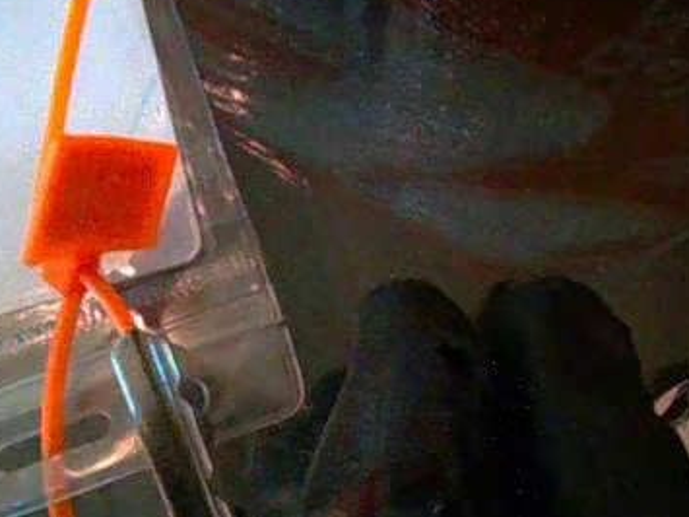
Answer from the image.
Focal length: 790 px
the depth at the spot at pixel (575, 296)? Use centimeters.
9.4 cm
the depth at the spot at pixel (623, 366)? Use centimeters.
7.5 cm
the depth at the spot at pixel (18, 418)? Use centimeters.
11.2 cm
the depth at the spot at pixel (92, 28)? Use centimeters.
11.8 cm
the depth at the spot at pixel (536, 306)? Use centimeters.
8.9 cm
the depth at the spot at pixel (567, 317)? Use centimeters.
8.4 cm
